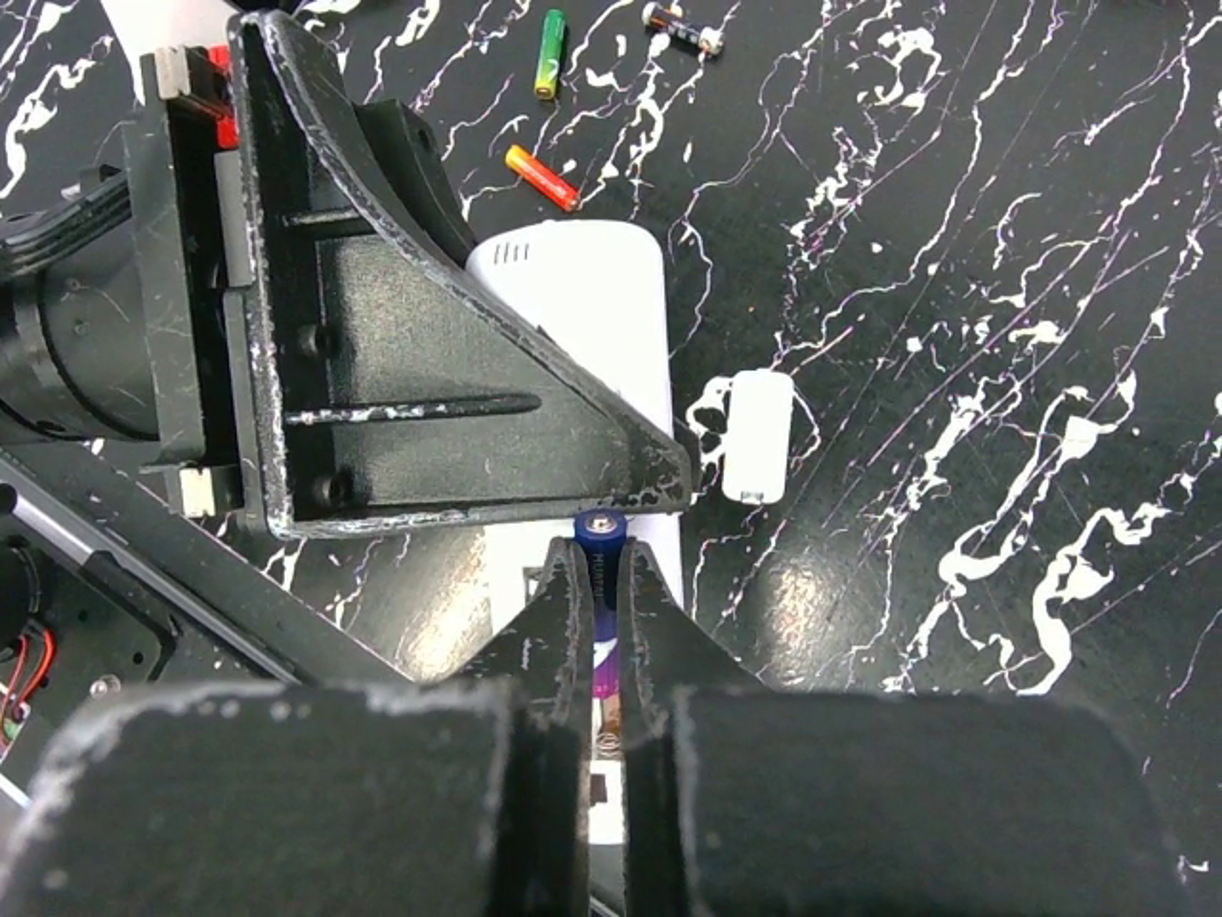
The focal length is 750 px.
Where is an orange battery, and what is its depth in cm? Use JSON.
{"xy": [520, 161], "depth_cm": 37.0}
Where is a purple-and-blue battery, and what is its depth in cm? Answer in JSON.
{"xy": [600, 530], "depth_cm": 13.8}
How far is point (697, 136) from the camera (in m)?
0.366
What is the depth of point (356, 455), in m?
0.157
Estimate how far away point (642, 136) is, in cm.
37.1
